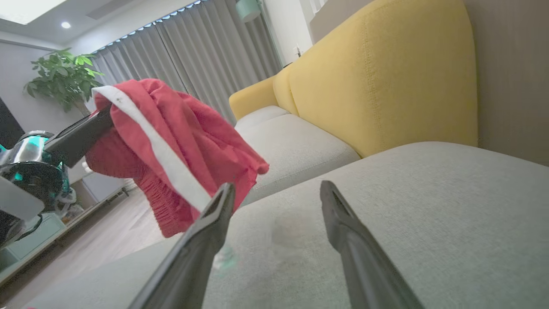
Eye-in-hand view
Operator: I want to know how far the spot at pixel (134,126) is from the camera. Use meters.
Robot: 0.180
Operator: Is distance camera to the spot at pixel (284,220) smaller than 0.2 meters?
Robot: No
